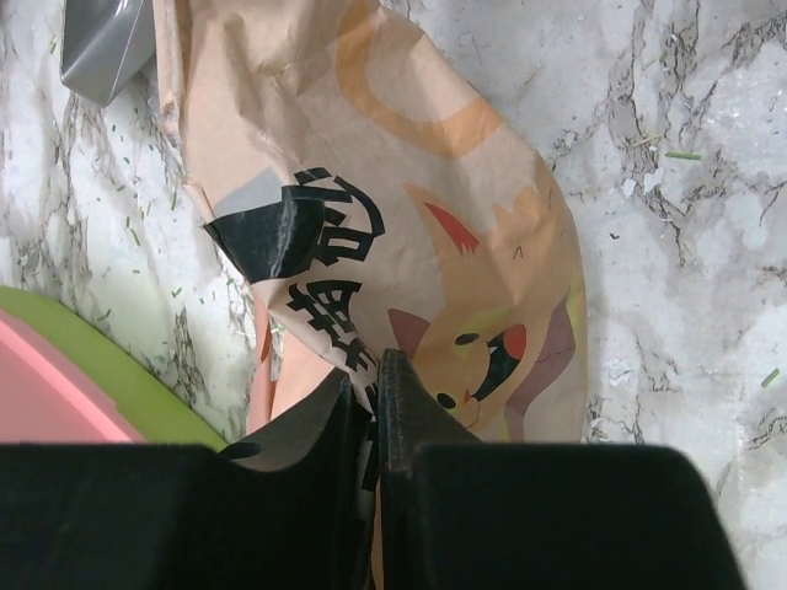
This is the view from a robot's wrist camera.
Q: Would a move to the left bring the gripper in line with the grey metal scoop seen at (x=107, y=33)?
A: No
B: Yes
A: B
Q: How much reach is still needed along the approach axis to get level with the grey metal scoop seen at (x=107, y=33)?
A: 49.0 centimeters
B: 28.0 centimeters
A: B
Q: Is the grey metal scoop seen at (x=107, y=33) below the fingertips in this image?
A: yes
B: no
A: B
